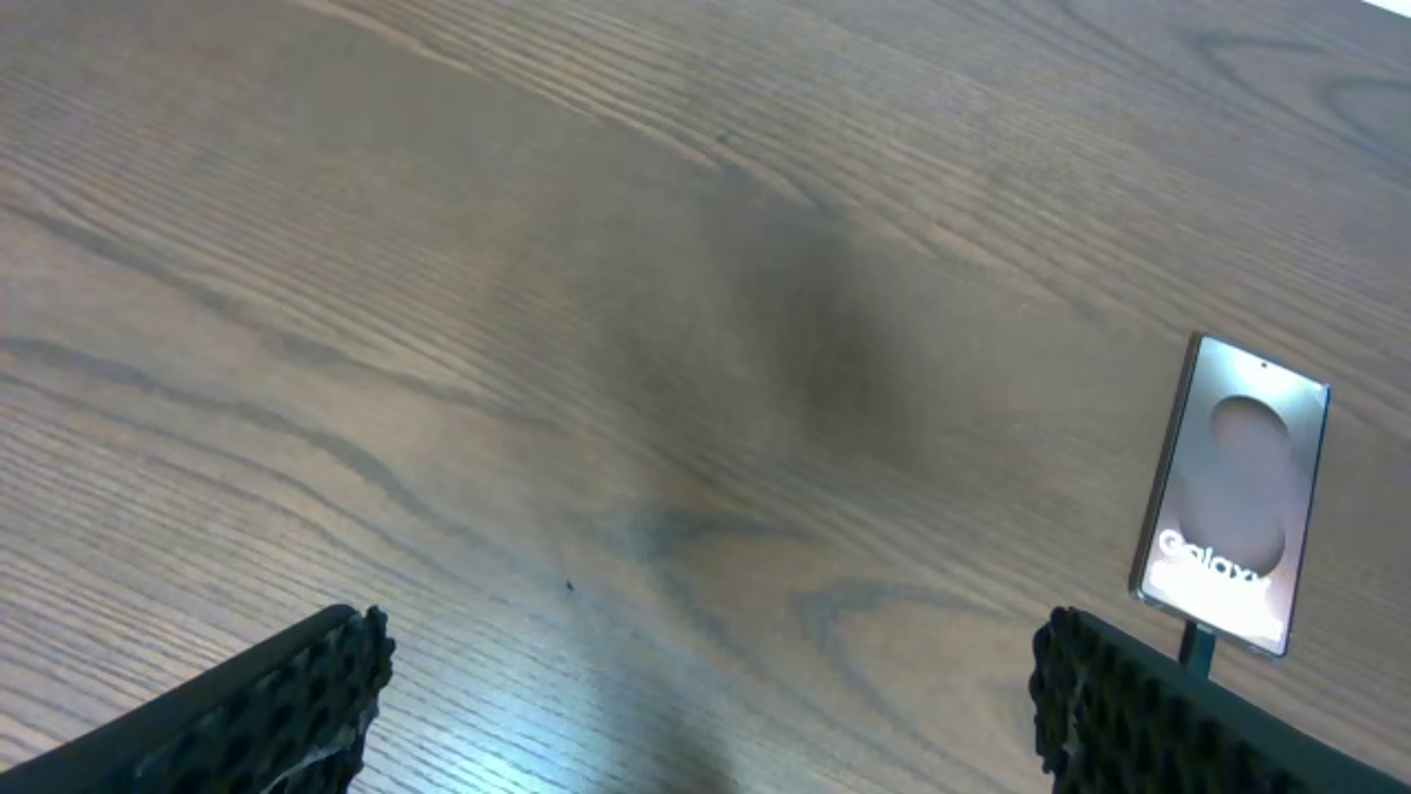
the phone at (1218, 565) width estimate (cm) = 8.6
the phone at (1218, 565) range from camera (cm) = 37.1
